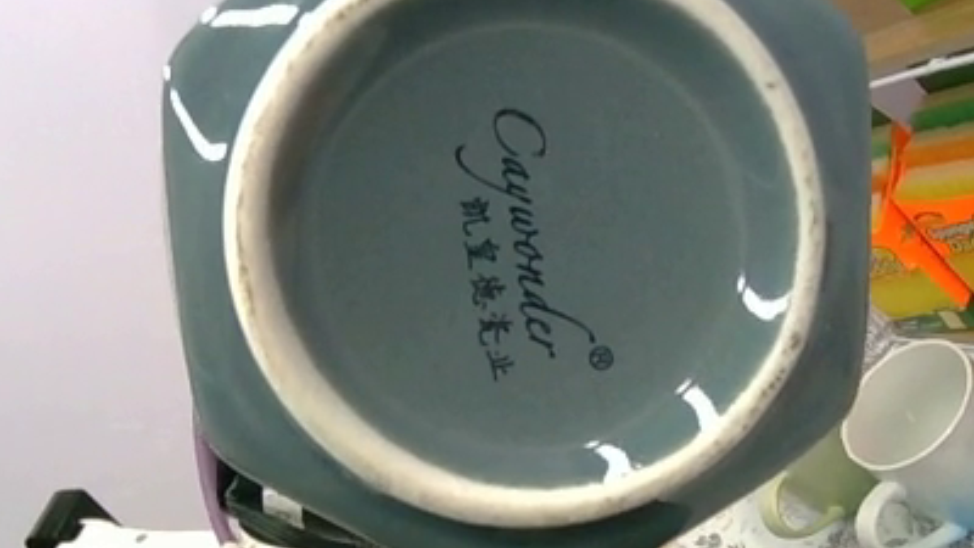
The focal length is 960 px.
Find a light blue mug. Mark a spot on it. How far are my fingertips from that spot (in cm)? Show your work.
Where the fingertips would meet: at (532, 514), depth ≈ 14.9 cm
Light blue mug: at (517, 154), depth ≈ 7.7 cm
Ahead = object depth − fingertip depth = 7.7 − 14.9 = -7.2 cm
Right of the fingertips ≈ -0.1 cm
Down from the fingertips ≈ -3.8 cm
Total distance = √(ahead² + right² + down²) = √((-7.2)² + (-0.1)² + (-3.8)²) = 8.1 cm
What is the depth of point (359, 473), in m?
0.075
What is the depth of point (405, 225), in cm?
7.8
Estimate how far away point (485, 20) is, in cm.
7.3
